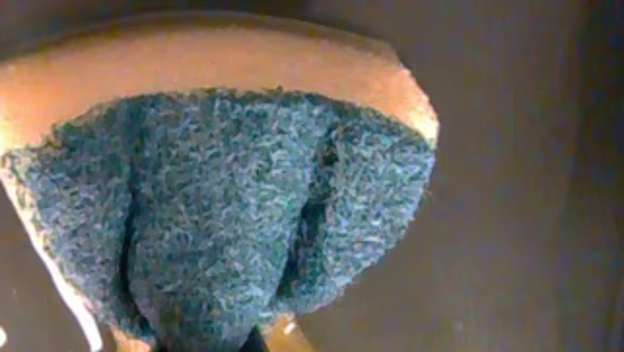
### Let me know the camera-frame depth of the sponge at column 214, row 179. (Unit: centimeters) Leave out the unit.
7.1

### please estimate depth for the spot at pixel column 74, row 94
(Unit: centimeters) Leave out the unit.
6.8

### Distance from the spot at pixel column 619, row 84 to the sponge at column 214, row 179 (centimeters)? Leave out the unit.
6.4

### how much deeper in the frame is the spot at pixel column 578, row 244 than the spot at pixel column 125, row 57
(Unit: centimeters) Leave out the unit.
3.8

